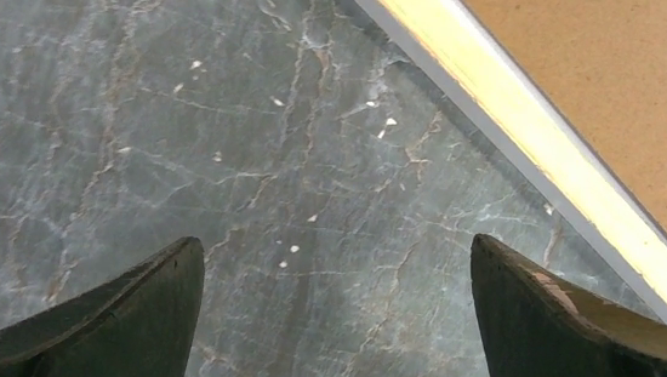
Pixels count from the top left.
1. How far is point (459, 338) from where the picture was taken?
212 millimeters.
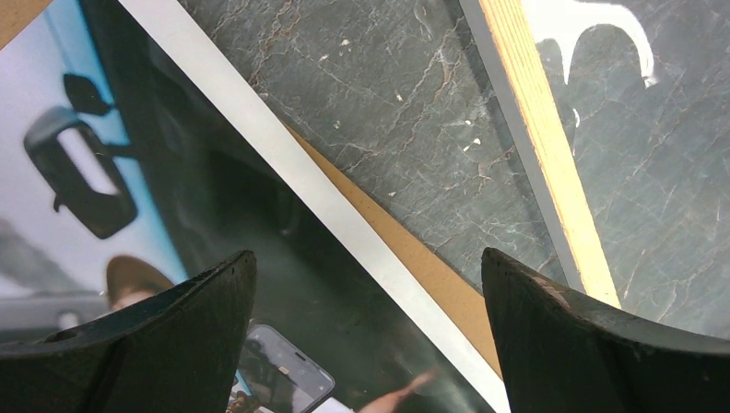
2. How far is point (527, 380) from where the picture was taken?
104 millimeters.
